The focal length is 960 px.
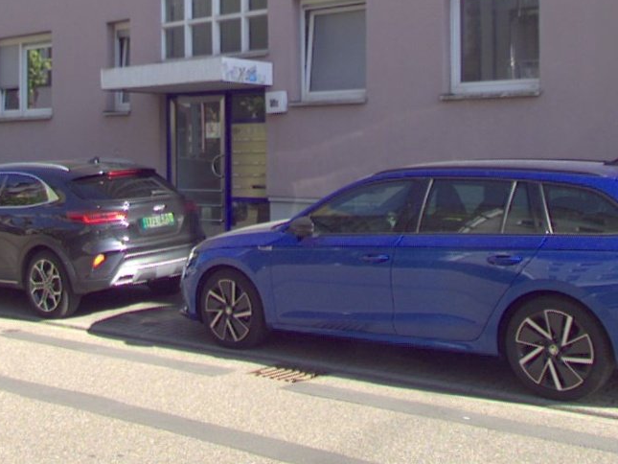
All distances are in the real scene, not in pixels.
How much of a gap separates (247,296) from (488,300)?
6.62ft

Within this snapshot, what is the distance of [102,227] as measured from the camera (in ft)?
29.2

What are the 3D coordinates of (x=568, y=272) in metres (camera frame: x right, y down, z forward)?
(1.59, 0.23, 6.17)

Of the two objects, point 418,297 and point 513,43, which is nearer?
point 418,297

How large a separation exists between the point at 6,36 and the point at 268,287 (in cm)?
1075

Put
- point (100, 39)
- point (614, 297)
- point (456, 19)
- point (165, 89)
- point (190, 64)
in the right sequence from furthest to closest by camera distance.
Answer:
point (100, 39) → point (165, 89) → point (190, 64) → point (456, 19) → point (614, 297)

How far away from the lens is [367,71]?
12.0 meters

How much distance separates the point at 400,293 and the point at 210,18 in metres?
9.21

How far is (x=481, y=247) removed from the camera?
21.3ft

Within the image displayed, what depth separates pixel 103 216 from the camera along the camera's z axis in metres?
9.03

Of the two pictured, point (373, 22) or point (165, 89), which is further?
point (165, 89)

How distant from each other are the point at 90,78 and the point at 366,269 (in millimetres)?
9385

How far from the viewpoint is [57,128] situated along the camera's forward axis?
15.6 metres

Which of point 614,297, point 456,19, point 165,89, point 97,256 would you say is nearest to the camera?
point 614,297

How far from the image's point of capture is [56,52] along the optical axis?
1550 centimetres

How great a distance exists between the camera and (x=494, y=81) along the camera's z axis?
11347mm

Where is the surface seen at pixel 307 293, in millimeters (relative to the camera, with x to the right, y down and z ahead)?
(-27, 445, 7359)

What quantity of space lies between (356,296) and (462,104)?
4.85m

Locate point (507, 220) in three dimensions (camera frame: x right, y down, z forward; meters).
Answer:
(1.29, -0.08, 6.49)

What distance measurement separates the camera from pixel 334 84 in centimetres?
1270

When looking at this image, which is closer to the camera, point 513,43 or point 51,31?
point 513,43

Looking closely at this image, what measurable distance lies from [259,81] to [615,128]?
457 centimetres

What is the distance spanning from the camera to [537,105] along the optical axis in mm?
10812
